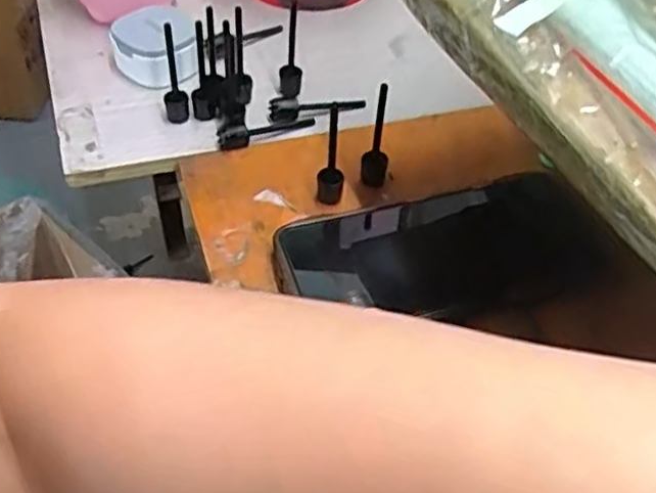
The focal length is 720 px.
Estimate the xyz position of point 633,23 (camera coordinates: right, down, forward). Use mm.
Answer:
(107, -79, 259)

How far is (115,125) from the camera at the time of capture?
445mm

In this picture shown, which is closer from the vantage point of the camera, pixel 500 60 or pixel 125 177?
pixel 500 60

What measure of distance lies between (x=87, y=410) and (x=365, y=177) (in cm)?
26.7

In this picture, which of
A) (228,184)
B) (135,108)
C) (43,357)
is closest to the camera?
(43,357)

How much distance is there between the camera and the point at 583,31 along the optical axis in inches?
10.34

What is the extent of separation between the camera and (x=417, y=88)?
20.49 inches

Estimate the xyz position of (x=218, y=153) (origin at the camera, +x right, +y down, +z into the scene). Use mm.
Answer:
(-64, -54, 422)

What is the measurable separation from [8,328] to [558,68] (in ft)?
0.661

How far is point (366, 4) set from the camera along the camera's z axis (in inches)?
21.55

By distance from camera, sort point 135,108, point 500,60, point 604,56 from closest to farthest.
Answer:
1. point 604,56
2. point 500,60
3. point 135,108

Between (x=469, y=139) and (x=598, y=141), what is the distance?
8.16 inches

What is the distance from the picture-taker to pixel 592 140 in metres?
0.239

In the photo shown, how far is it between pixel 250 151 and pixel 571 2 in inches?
8.20

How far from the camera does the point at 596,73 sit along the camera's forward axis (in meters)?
0.252

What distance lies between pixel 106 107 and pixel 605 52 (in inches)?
12.16

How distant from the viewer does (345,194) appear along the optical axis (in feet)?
1.315

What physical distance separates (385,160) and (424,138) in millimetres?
42

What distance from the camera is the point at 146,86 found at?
468mm

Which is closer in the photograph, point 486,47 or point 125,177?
point 486,47

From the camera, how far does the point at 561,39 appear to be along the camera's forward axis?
0.876 feet

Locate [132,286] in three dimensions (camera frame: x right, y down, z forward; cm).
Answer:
(-5.2, 1.1, 19.1)
